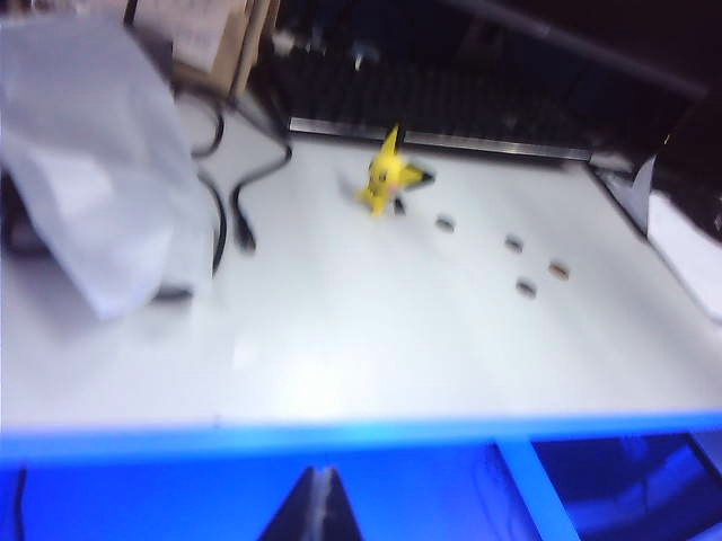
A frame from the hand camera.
The distance between the camera and the doll seen at <387, 180> comes out to 41 cm.
The spot at pixel <334, 152> is at a depth of 49 cm.
Between the spot at pixel <485, 319> and the spot at pixel <580, 290>, the one that comes first in depth is the spot at pixel <485, 319>.
The distance from the doll seen at <387, 180> to the coin seen at <560, 268> is 19 cm.
The spot at pixel <29, 76> lies at a distance from the spot at pixel <554, 301> of about 40 cm.
